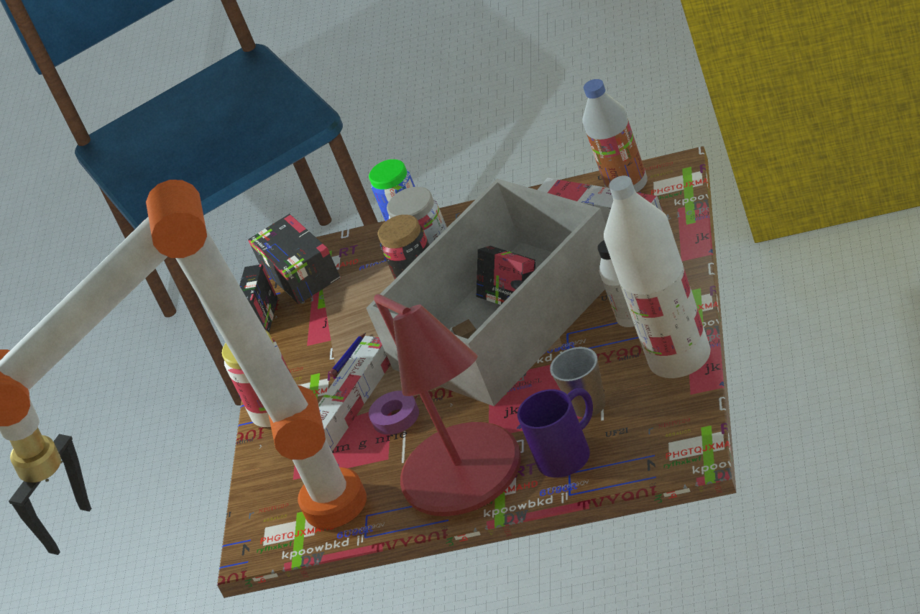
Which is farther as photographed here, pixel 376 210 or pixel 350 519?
pixel 376 210

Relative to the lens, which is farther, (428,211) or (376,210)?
(376,210)

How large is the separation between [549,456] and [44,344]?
0.680 meters

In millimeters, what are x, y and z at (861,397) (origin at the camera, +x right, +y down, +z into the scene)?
(705, 159, 4493)

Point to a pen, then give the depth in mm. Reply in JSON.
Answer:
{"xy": [346, 356], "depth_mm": 3729}

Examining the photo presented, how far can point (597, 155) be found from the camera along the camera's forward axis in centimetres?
379.2

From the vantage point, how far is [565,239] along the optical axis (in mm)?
3594

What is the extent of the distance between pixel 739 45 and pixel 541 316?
119.1 cm

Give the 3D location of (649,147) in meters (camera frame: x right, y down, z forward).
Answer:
(0.388, -0.326, 5.234)

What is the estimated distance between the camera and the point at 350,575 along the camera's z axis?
14.931ft

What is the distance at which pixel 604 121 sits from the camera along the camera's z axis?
12.287 feet

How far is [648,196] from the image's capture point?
373.4cm

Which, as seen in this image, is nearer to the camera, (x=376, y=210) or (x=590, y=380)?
(x=590, y=380)

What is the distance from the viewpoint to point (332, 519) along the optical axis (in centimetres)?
345.6

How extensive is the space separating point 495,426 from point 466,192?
185.9 centimetres

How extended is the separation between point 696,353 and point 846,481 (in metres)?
0.969

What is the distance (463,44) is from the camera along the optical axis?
18.831ft

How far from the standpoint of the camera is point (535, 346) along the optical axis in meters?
3.593
